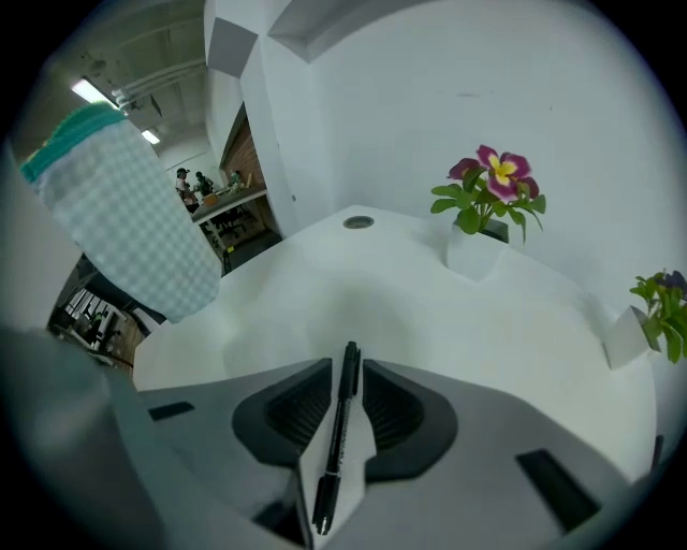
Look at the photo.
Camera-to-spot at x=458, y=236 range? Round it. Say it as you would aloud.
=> sixteen centimetres
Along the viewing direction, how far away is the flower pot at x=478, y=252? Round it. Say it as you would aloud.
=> fifteen centimetres
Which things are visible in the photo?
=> The photo shows a white table, two potted plants in white pots, a black pen, a checkered fabric item with a teal edge, parts of a gripper, and a room in the background.
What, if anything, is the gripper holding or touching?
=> A black pen appears to be held between the fingers of the gripper.
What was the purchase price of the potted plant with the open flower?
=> The price of the plant cannot be determined from the photo.
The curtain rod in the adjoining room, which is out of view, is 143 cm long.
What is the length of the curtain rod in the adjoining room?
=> The curtain rod in the adjoining room is 143 cm long.
